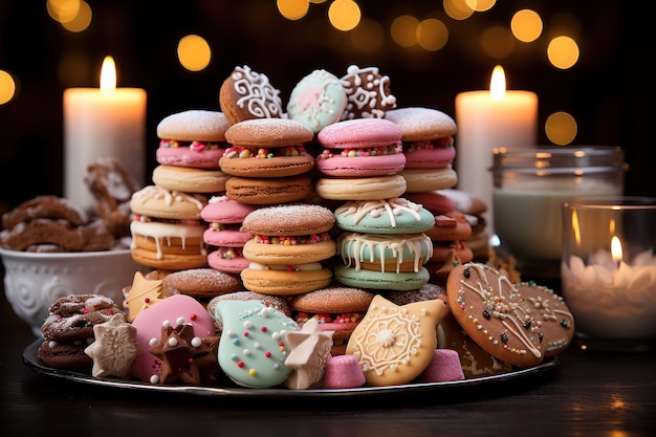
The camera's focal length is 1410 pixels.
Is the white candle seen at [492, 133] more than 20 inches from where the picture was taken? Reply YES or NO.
YES.
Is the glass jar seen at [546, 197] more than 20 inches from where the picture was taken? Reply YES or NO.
YES.
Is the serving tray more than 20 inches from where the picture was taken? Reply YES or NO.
YES.
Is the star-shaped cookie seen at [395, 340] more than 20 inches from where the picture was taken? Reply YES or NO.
YES.
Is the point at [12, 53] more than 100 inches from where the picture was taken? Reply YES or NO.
NO.
